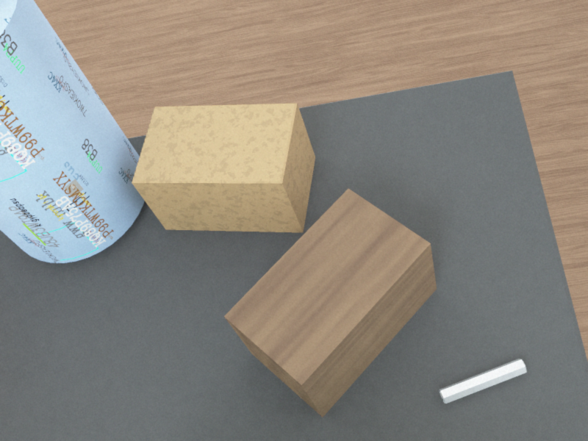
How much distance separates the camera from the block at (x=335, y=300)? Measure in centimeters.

About 27.8 centimeters.

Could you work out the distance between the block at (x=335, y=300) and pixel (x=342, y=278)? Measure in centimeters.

About 0.9 centimeters.

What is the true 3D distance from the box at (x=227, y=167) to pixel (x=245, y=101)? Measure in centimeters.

About 131.8 centimeters.

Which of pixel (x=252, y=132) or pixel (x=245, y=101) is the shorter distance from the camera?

Pixel (x=252, y=132).

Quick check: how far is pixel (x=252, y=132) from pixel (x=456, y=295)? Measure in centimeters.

About 11.2 centimeters.

